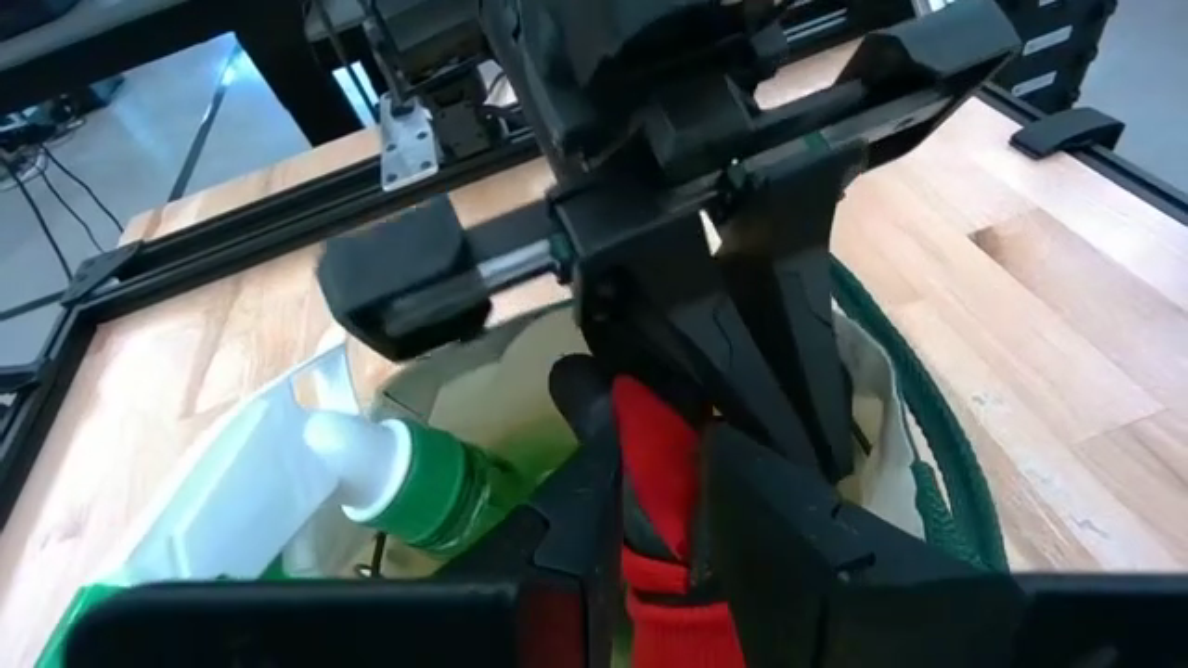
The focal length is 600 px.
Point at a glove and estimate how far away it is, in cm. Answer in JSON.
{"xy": [678, 611], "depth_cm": 13.8}
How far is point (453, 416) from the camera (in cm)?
18.5
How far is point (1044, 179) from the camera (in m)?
0.365
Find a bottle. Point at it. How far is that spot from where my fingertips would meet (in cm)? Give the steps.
Where the fingertips would meet: pixel (654, 444), depth ≈ 11.0 cm
Bottle: pixel (431, 490), depth ≈ 15.4 cm
Ahead = object depth - fingertip depth = 15.4 - 11.0 = 4.4 cm
Right of the fingertips ≈ -5.3 cm
Down from the fingertips ≈ 2.0 cm
Total distance = sqrt(ahead^2 + right^2 + down^2) = sqrt(4.4^2 + (-5.3)^2 + 2.0^2) = 7.2 cm
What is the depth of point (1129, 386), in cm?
27.1
